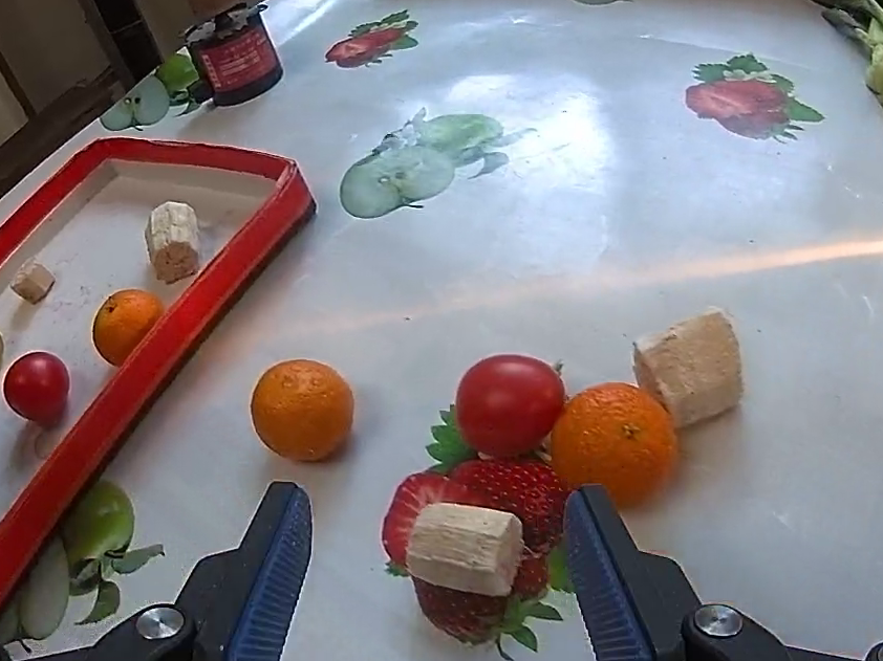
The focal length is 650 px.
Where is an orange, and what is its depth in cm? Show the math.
Pixel: (302, 403)
Opposite edges: (250, 406), (353, 413)
Size in pixels = √((353 - 250)² + (413 - 406)²) = 103 px
Real size ≈ 3.5 cm
Depth = focal length × real size / size in pixels = 650 × 3.5 / 103 = 22.1 cm
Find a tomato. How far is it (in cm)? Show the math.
Pixel: (512, 398)
Opposite edges: (510, 354), (510, 456)
Size in pixels = 456 - 354 = 102 px
Real size ≈ 3.1 cm
Depth = focal length × real size / size in pixels = 650 × 3.1 / 102 = 19.8 cm
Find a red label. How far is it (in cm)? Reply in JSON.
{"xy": [233, 63], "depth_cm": 40.7}
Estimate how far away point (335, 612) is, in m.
0.183
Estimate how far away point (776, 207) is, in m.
0.246
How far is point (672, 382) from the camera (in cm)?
18.0
